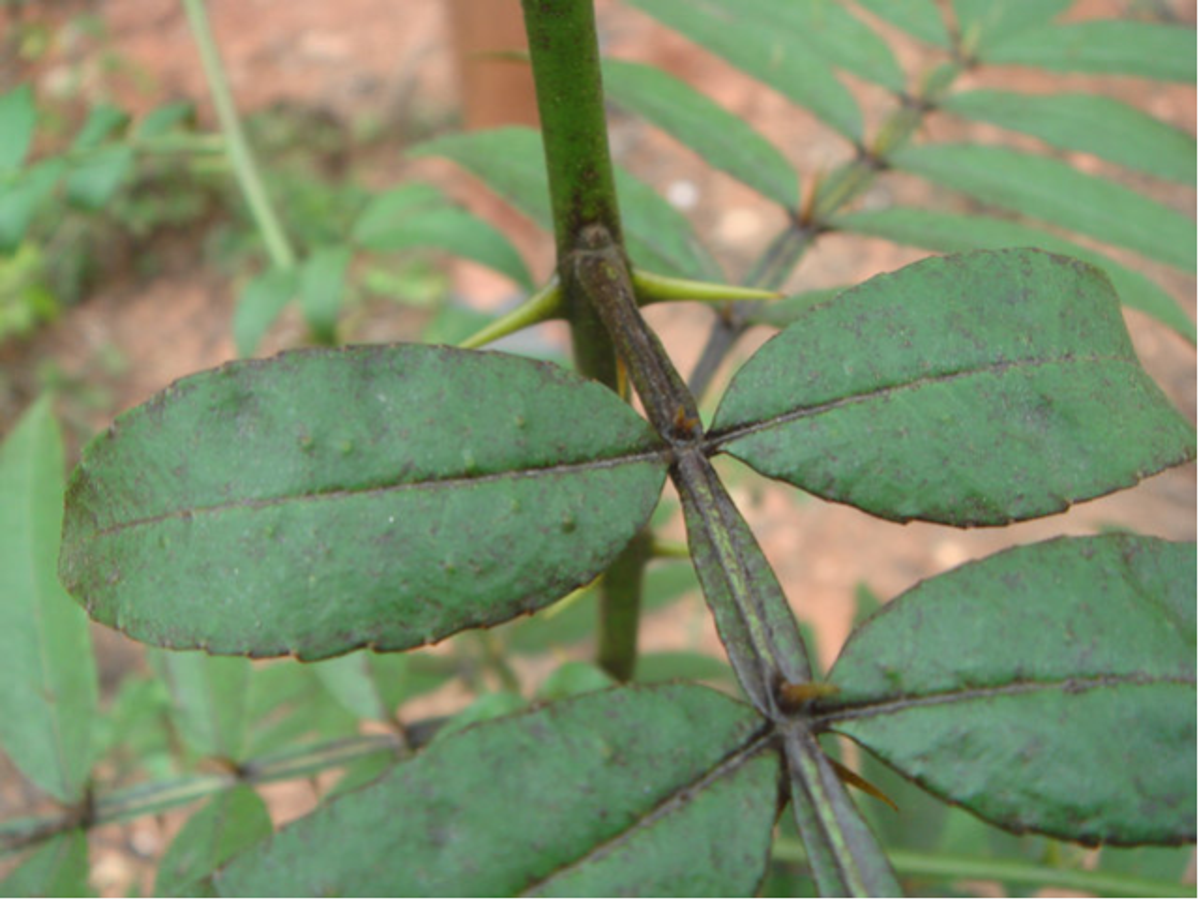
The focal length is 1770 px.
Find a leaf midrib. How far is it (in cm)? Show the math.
Position in the image: (398, 486)
Edges: (100, 531), (667, 452)
Apparent size = √((667 − 100)² + (531 − 452)²) = 572 px
True size ≈ 3.9 cm
Depth = focal length × true size ÷ apparent size = 1770 × 3.9 ÷ 572 = 12.1 cm
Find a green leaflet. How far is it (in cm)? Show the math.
Position in the image: (353, 497)
Edges: (66, 537), (662, 464)
Apparent size = √((662 − 66)² + (537 − 464)²) = 600 px
True size ≈ 4.1 cm
Depth = focal length × true size ÷ apparent size = 1770 × 4.1 ÷ 600 = 12.1 cm
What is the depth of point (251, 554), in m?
0.118
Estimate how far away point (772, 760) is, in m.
0.118
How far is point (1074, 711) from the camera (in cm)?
11.7
